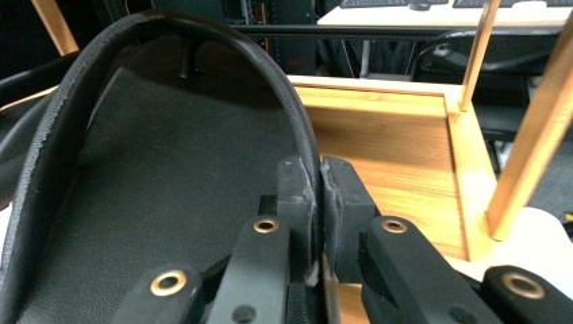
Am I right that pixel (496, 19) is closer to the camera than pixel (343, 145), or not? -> No.
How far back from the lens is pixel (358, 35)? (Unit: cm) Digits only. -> 93.8
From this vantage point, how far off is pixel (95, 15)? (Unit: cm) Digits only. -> 125.4
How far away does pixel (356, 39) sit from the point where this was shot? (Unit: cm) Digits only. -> 95.1
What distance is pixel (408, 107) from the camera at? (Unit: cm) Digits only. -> 25.5
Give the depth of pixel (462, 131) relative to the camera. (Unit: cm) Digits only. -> 21.2
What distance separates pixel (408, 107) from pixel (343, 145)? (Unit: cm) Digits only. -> 8.4
